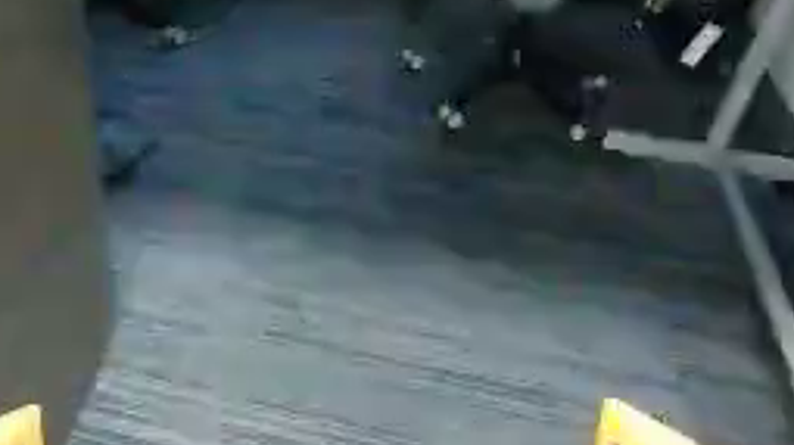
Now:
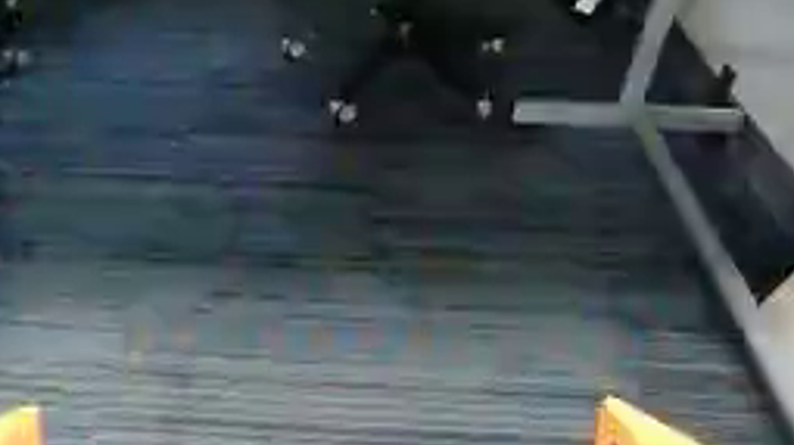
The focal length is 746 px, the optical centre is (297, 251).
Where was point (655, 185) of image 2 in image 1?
[725, 218]
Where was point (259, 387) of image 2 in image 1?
[350, 323]
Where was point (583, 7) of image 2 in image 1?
[688, 59]
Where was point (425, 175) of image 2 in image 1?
[515, 182]
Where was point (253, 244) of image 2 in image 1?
[358, 214]
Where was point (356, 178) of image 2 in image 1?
[454, 176]
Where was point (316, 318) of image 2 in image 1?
[404, 279]
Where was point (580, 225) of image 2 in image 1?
[650, 243]
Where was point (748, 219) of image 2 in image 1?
out of view
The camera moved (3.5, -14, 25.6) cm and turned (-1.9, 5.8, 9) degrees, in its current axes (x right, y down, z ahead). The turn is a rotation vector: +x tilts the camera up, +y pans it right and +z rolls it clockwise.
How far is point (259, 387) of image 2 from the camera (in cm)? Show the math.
Same point in image 1: (350, 323)
Lens distortion: small
With the camera's turn undone = (350, 323) rotated by (1.9, -5.8, -9) degrees = (283, 295)
Shift in y = 295 - 387 = -92 px
Pixels from centre = 295 - 251 = 44 px
Depth = (focal length * move down - pixels from centre * move ahead) / shift = (746 * (-14) - 44 * 25.6) / (-92) = (-10444 - 1126.4) / (-92) = -11570.4 / (-92) = 125.8 cm
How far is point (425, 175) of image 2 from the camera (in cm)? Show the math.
Same point in image 1: (515, 182)
Lens distortion: small
With the camera's turn undone = (515, 182) rotated by (1.9, -5.8, -9) degrees = (421, 132)
Shift in y = 132 - 175 = -43 px
Pixels from centre = 132 - 251 = -119 px
Depth = (focal length * move down - pixels from centre * move ahead) / shift = (746 * (-14) - (-119) * 25.6) / (-43) = (-10444 - (-3046.4)) / (-43) = -7397.6 / (-43) = 172.0 cm
